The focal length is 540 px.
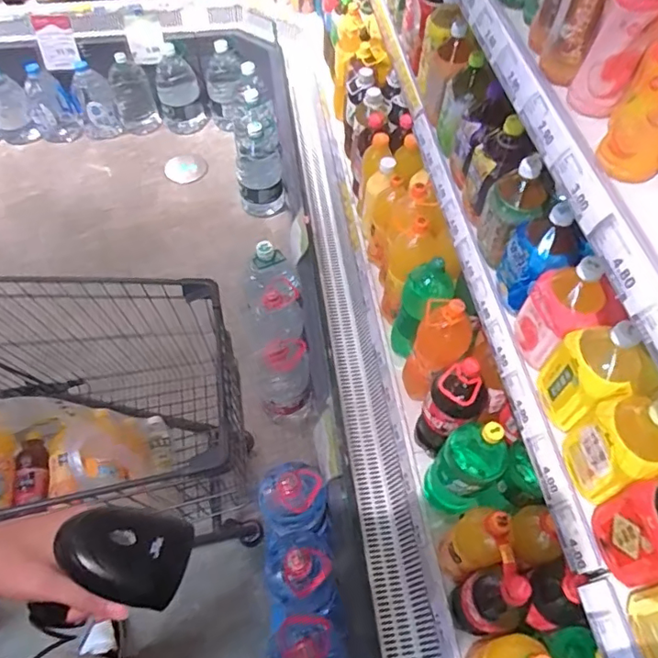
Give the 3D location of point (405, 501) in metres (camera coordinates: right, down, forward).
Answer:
(0.157, 0.356, 1.125)

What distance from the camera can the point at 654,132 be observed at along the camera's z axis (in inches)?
20.65

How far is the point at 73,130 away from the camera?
222.5 centimetres

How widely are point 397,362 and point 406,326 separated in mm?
100

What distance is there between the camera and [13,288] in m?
0.918

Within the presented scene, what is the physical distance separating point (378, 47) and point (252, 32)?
81.1 cm

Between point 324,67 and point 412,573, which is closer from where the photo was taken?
point 412,573

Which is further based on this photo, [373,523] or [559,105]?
[373,523]

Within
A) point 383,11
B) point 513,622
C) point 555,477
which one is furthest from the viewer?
point 383,11

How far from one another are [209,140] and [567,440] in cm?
197.7

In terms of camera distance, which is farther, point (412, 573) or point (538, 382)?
point (412, 573)

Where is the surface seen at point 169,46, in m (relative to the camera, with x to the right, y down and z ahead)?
(-0.626, -1.108, 2.061)

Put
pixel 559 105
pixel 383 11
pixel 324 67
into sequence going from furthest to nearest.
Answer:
pixel 324 67 > pixel 383 11 > pixel 559 105

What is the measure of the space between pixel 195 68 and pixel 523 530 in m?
2.037

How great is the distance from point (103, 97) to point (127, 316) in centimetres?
150.9

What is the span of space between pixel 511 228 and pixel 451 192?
0.756 ft

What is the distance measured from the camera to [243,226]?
197.4 cm

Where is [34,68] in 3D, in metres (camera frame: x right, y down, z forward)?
(-1.163, -1.030, 2.076)

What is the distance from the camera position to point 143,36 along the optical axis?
79.77 inches

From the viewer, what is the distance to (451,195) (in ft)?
3.354

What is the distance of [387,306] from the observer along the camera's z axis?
1.271 m

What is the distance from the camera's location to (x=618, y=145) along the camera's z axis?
1.808 ft

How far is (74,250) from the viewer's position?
6.243ft
